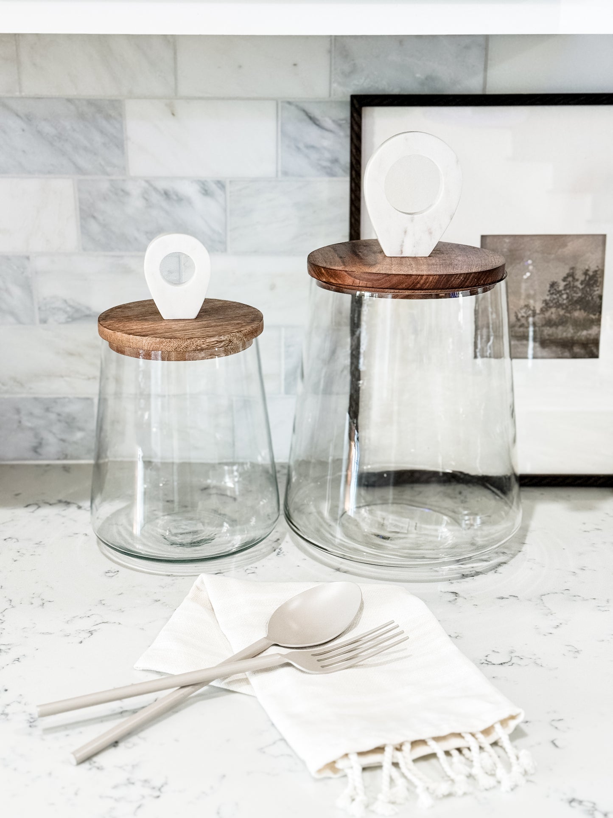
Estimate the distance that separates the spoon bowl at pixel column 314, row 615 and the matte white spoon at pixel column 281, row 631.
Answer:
About 28 mm
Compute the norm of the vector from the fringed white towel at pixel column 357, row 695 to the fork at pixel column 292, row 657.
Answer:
About 50 mm
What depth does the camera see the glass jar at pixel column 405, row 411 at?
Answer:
About 1040 mm
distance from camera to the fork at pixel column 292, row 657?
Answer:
About 765 mm
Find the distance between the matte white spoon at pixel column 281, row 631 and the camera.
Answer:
About 790 mm
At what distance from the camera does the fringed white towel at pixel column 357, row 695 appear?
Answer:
About 742 mm
